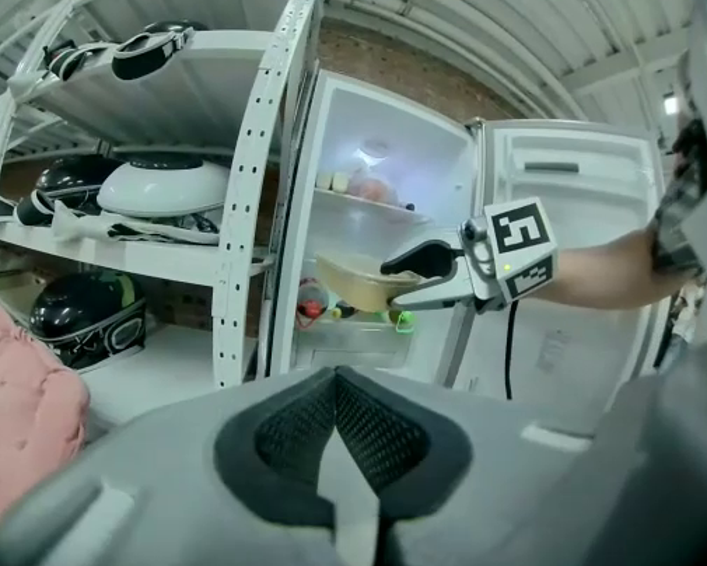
Q: What's the z-distance of the container at (361, 285) from the camera?
(A) 0.250 m
(B) 0.427 m
A: (A)
Q: What's the depth of the surface at (221, 215) in this frame?
(A) 0.469 m
(B) 0.250 m
A: (A)
Q: Now find how far the surface at (203, 301) is from the container at (361, 285).
(A) 3.722 m
(B) 1.899 m
(C) 0.969 m
(D) 7.293 m
A: (C)
Q: Tell me if the surface at (203, 301) is beyond 0.4 m from the camera.
(A) No
(B) Yes
A: (B)
